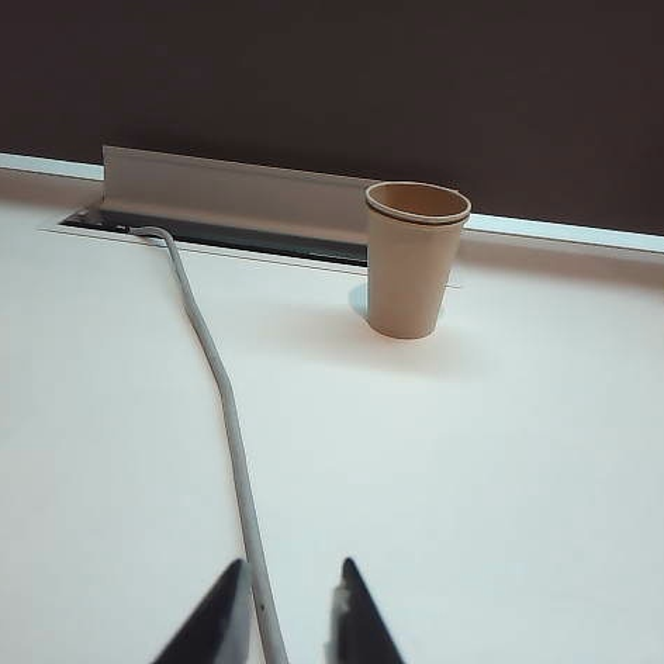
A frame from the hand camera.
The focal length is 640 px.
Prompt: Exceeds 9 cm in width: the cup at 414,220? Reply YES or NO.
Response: NO.

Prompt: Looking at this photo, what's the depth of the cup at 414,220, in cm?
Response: 41.7 cm.

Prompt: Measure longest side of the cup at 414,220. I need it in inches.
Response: 4.5 in.

